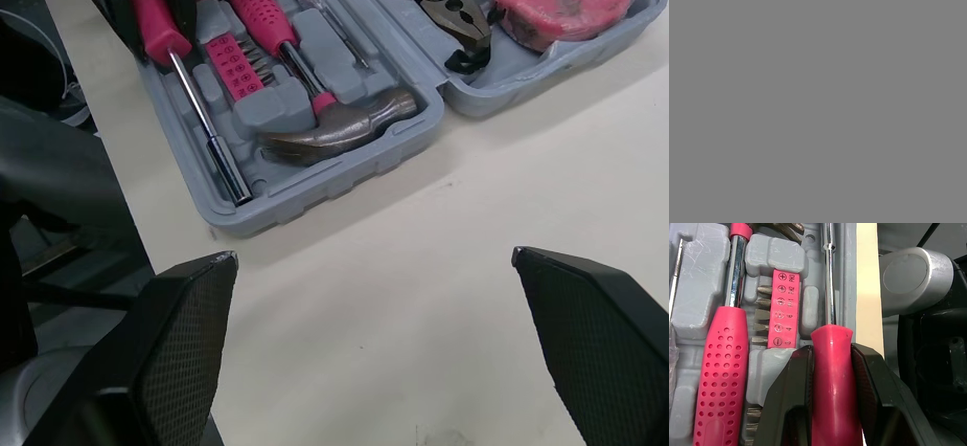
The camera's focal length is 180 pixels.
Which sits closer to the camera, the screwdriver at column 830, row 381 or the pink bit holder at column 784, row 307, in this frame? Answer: screwdriver
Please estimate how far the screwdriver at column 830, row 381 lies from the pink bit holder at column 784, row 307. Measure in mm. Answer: 53
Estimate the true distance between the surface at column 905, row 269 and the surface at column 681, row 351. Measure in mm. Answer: 265
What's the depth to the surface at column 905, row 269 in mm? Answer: 248
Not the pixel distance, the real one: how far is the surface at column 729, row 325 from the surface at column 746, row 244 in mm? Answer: 53
